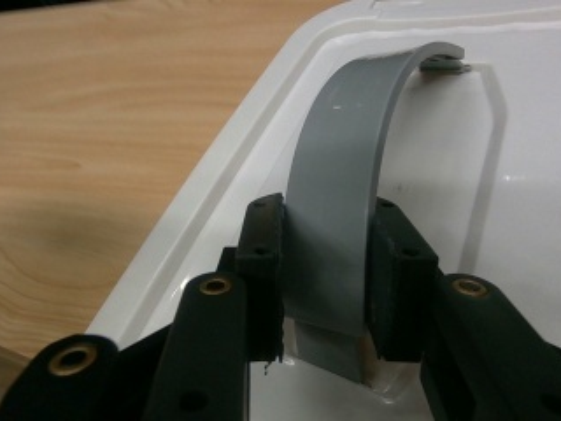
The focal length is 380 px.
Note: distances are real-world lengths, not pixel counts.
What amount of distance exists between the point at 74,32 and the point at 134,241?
0.833 feet

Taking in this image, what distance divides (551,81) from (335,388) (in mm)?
163

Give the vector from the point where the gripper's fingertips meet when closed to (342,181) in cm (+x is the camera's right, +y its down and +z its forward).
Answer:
(0.6, -1.3, -2.1)

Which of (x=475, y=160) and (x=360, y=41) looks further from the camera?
(x=360, y=41)

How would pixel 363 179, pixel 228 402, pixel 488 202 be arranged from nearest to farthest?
1. pixel 228 402
2. pixel 363 179
3. pixel 488 202

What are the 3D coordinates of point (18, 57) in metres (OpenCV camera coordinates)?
(-0.234, -0.137, 0.339)

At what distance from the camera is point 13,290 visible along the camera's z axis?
0.190m

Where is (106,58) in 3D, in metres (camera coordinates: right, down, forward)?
(-0.135, -0.118, 0.295)

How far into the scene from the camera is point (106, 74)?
0.282 m

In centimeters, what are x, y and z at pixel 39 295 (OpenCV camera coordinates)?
(-11.7, 4.1, 18.4)

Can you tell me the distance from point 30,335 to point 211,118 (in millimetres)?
142

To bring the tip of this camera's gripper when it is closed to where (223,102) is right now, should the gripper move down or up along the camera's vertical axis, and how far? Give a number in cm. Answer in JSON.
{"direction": "up", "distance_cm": 7.1}

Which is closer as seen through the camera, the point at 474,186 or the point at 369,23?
the point at 474,186

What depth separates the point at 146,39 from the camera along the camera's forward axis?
0.963 feet

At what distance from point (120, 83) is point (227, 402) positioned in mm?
271

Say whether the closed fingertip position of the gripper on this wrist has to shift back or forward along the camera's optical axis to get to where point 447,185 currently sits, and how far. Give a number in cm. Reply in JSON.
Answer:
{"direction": "forward", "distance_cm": 3.7}

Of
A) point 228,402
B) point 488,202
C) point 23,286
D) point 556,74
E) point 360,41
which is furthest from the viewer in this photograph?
point 360,41

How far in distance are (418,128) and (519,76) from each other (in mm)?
52

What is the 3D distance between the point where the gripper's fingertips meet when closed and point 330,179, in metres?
0.024

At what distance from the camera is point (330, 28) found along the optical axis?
0.227m

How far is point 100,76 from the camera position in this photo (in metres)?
0.282

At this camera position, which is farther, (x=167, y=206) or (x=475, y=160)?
(x=167, y=206)

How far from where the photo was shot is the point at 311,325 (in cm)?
9.7

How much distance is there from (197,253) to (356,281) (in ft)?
0.317

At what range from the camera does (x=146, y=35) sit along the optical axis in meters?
0.297

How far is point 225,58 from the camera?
25.1cm

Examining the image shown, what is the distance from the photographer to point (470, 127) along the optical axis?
16.5 centimetres
